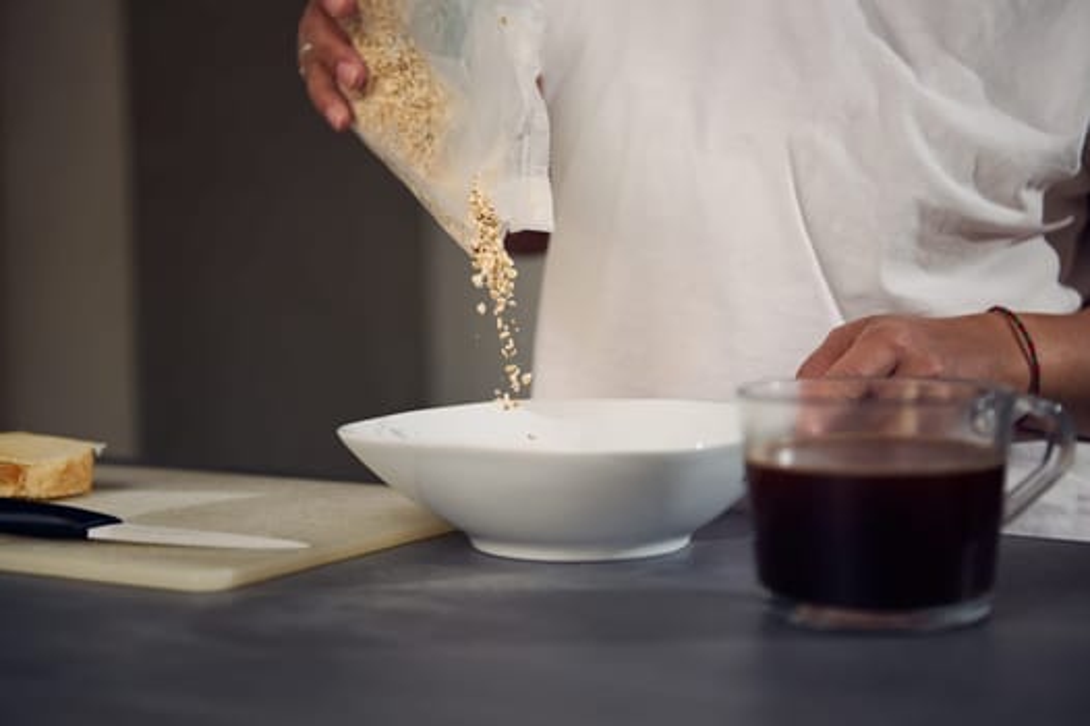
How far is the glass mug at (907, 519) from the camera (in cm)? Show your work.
Edges: (743, 460), (1073, 460)
Actual size ≈ 15.0 cm
Size in pixels = 1073 - 743 = 330 px
Focal length ≈ 1450 px
Distance = focal length * actual size / size in pixels = 1450 * 15.0 / 330 = 65.9 cm
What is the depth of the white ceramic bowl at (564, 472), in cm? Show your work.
Edges: (344, 444), (743, 447)
Actual size ≈ 22.8 cm
Size in pixels = sqrt((743 - 344)^2 + (447 - 444)^2) = 399 px
Distance = focal length * actual size / size in pixels = 1450 * 22.8 / 399 = 82.9 cm
